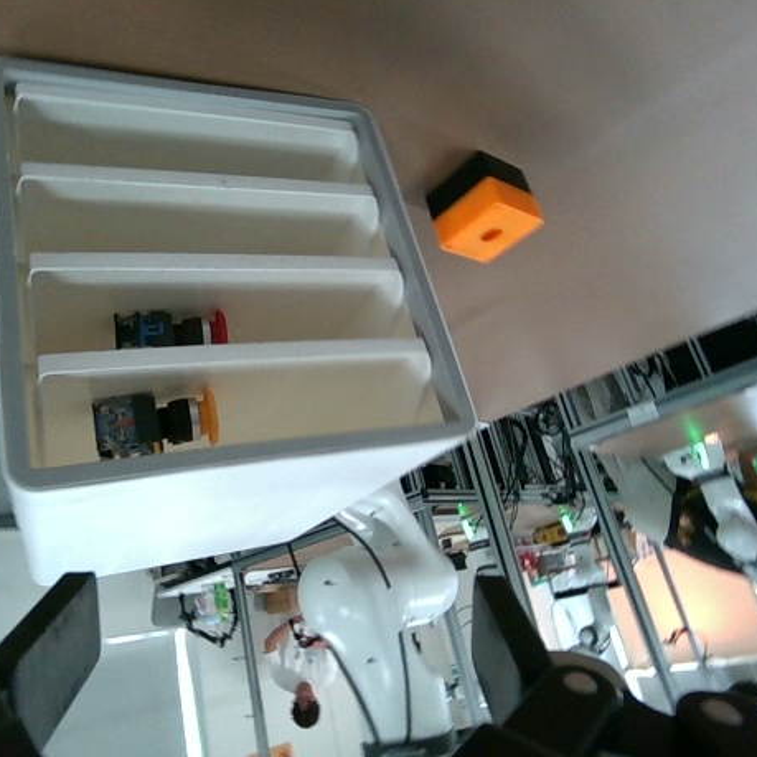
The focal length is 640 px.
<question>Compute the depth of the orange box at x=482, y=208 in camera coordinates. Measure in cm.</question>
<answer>61.0</answer>
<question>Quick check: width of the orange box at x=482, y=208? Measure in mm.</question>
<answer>99</answer>
